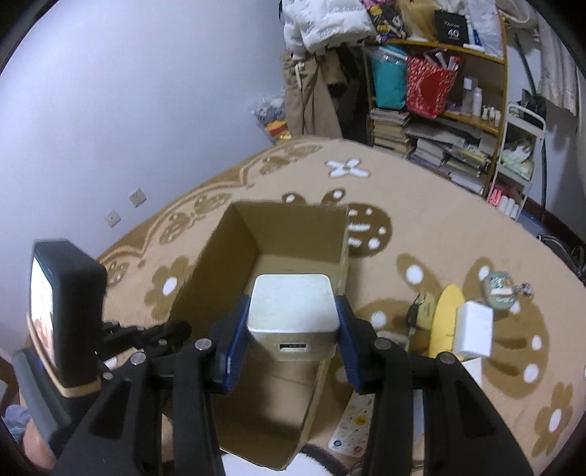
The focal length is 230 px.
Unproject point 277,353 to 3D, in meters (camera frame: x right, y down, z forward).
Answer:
(-0.007, 0.055, 0.103)

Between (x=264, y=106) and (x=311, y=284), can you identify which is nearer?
(x=311, y=284)

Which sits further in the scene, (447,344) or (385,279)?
(385,279)

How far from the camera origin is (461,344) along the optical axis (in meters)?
0.179

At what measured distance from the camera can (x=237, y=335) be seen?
0.086m

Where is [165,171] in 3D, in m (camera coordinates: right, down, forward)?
(-0.720, -0.409, 1.098)

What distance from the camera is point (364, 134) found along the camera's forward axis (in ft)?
3.740

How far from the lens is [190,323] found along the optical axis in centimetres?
21.6

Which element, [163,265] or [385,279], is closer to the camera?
[385,279]

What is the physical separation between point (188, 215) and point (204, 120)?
89.5cm

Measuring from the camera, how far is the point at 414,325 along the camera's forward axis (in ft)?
0.746

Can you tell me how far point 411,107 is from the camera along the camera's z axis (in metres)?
0.745

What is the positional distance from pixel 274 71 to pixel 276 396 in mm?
1531

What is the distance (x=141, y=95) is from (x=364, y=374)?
135.5cm

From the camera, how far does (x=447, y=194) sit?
364mm

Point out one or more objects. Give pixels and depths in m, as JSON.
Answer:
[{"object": "white charger", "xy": [293, 307], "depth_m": 0.106}]

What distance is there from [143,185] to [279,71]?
1075 mm

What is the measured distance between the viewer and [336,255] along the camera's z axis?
29.3 cm
